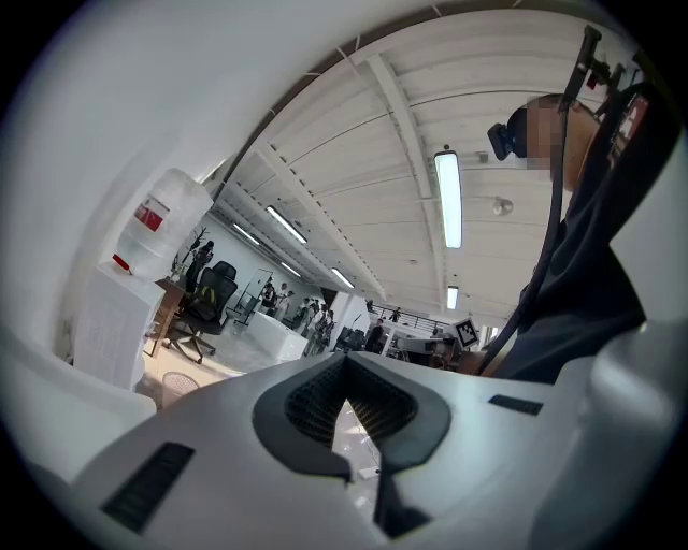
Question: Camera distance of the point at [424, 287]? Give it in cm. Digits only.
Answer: 405

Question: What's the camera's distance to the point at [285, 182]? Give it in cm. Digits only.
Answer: 236

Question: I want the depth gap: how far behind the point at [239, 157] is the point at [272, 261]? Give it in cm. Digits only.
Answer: 288

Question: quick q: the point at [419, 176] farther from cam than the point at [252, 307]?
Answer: no

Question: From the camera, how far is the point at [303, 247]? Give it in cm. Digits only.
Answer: 472

